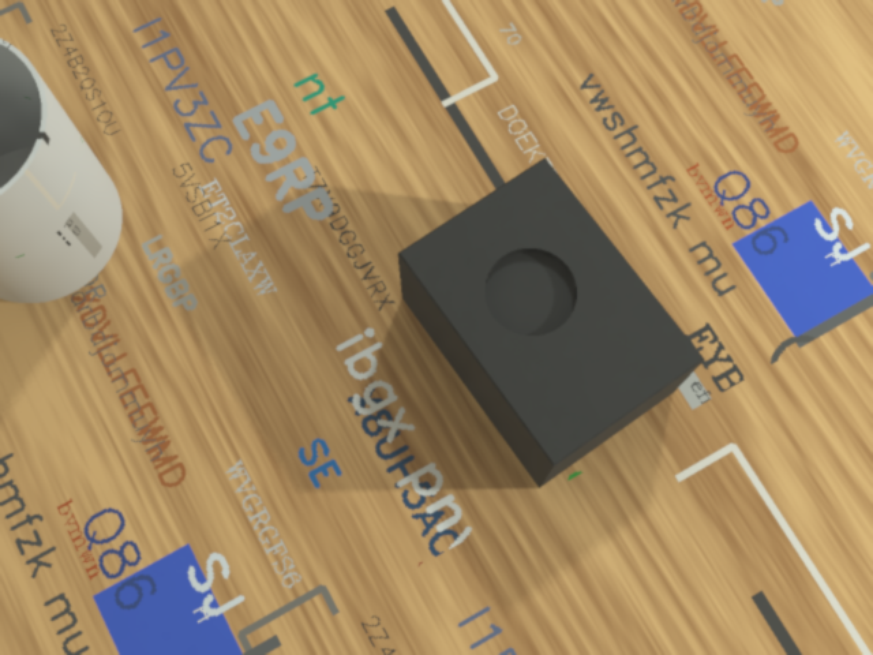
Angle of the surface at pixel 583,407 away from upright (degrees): 90°
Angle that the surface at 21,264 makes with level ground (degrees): 90°
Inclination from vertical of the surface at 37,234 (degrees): 0°
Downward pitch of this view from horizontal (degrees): 74°
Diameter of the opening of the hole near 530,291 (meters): 0.02 m
